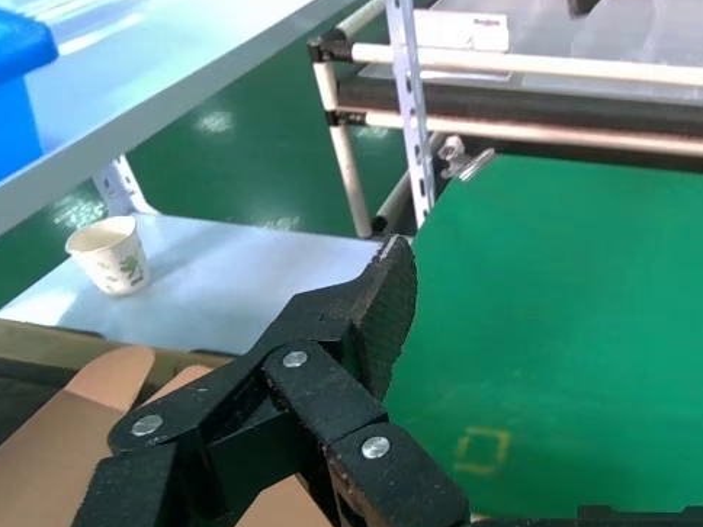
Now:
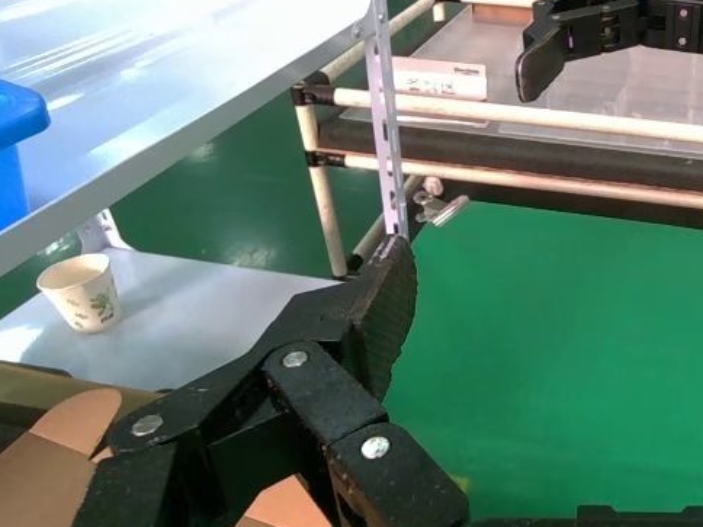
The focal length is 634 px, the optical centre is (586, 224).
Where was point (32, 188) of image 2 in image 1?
[46, 134]
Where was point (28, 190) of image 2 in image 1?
[42, 137]
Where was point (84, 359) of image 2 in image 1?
[117, 321]
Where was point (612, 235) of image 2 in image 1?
[643, 187]
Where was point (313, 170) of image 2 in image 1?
[333, 130]
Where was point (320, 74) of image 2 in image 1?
[336, 31]
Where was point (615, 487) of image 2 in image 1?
[658, 440]
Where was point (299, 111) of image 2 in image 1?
[317, 68]
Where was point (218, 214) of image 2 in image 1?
[241, 181]
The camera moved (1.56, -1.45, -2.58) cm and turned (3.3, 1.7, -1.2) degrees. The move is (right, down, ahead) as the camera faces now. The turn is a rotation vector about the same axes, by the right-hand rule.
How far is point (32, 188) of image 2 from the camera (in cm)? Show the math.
In image 1: (46, 134)
Lens distortion: too large to triangulate
Depth ≈ 33.5 cm
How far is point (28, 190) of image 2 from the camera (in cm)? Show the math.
In image 1: (42, 137)
Lens distortion: too large to triangulate
Depth ≈ 33.3 cm
